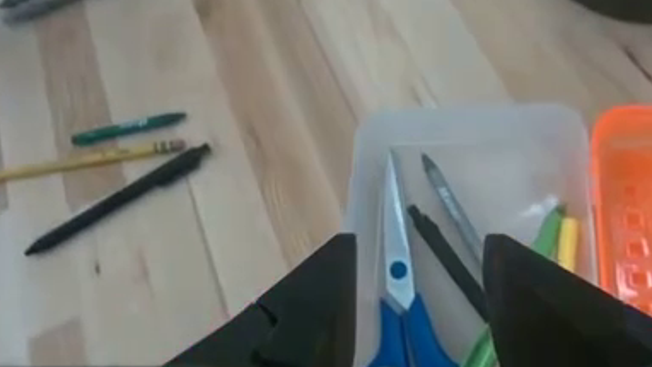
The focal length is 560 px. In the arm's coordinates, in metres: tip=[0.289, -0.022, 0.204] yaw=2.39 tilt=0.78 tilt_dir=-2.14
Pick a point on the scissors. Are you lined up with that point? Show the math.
Scissors: at (403, 337)
Spot straight below the gripper: (457, 345)
Error right in the picture ≈ -0.029 m
Error up in the picture ≈ 0.005 m
Picture right, in the arm's axes = (cos(yaw), sin(yaw)) = (cos(2.39), sin(2.39)) = (-0.731, 0.683)
Picture up, in the arm's axes = (-sin(yaw), cos(yaw)) = (-0.683, -0.731)
Move = error right × picture right + error up × picture up = -0.029 × (-0.731, 0.683) + 0.005 × (-0.683, -0.731) = (0.018, -0.023) m
Goal = tip + move = (0.289, -0.022) + (0.018, -0.023) = (0.307, -0.045) m
Length of the move = √(0.018² + (-0.023)²) = 0.029 m
Lined up (within 0.02 m)? 0.029 ≥ 0.02, so no
